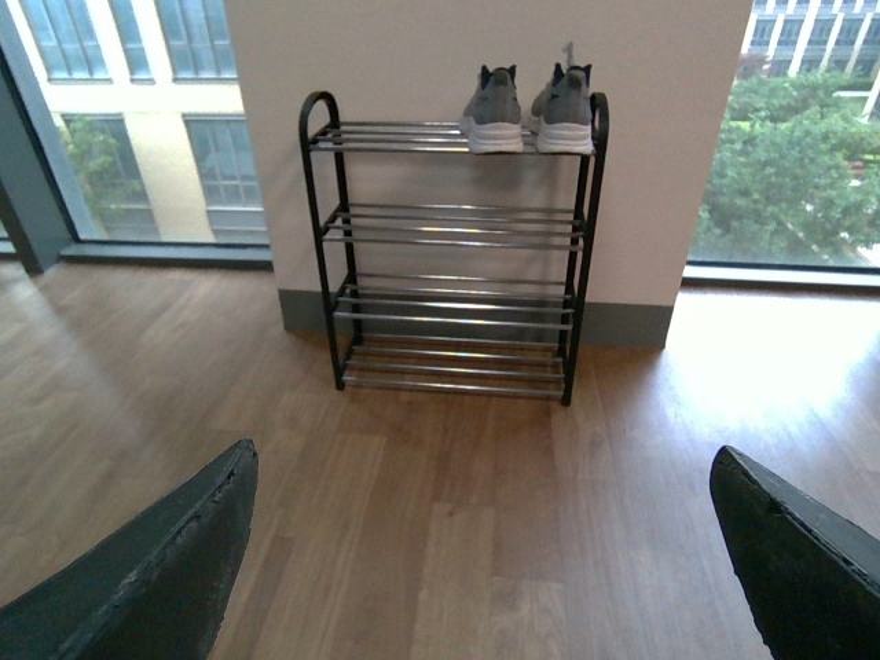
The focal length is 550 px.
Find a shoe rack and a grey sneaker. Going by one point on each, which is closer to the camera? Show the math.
Shoe rack: pixel (437, 351), depth ~ 117.3 cm
Grey sneaker: pixel (492, 116), depth ~ 75.5 cm
Compare the depths: 75.5 < 117.3
Closer to the camera: grey sneaker
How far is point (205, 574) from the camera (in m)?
0.080
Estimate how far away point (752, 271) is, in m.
1.426
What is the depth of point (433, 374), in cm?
111.3
